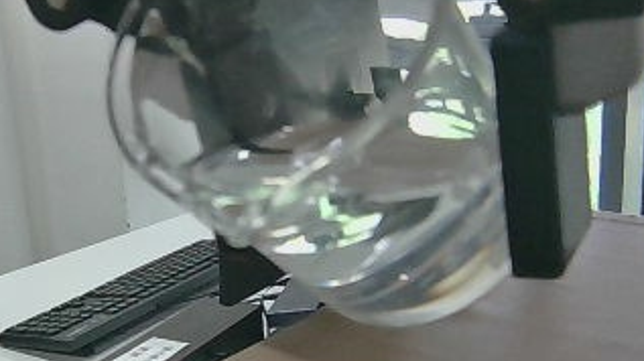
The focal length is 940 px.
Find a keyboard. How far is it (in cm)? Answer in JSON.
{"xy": [78, 325], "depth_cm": 120.3}
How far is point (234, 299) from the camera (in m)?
0.936
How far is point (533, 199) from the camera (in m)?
0.183
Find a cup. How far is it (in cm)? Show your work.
Pixel: (303, 86)
Edge pixels: (109, 122), (492, 89)
Size in the image = √((492 − 109)² + (122 − 89)²) = 384 px
True size ≈ 8.0 cm
Distance = focal length × true size ÷ size in the image = 940 × 8.0 ÷ 384 = 19.6 cm
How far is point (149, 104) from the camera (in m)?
0.201
